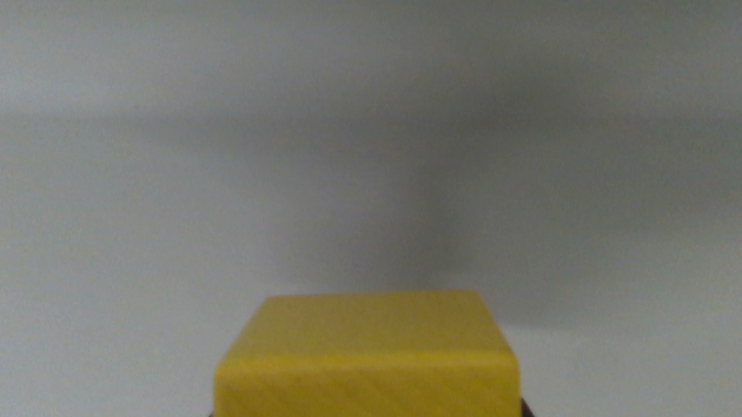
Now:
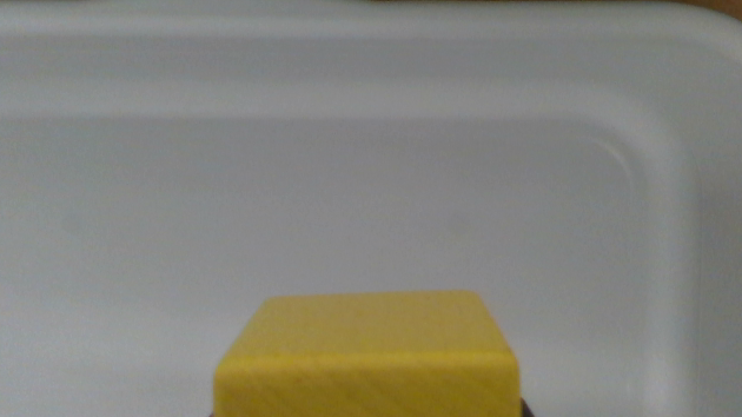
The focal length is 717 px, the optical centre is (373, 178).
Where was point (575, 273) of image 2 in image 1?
out of view
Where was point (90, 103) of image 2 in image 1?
out of view
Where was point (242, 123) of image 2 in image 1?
[66, 121]
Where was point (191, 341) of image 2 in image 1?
out of view
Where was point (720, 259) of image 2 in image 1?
out of view
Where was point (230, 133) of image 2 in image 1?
[37, 147]
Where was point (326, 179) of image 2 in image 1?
[277, 260]
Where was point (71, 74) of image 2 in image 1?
out of view
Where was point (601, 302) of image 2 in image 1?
out of view
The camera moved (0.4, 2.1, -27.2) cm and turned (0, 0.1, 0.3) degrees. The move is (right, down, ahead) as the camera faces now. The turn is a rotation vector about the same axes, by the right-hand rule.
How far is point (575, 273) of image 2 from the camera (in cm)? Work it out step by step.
Same point in image 1: out of view, so can't triangulate
Estimated depth ~ 46.9 cm
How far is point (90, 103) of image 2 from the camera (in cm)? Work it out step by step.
Same point in image 1: out of view, so can't triangulate
Estimated depth ~ 45.7 cm
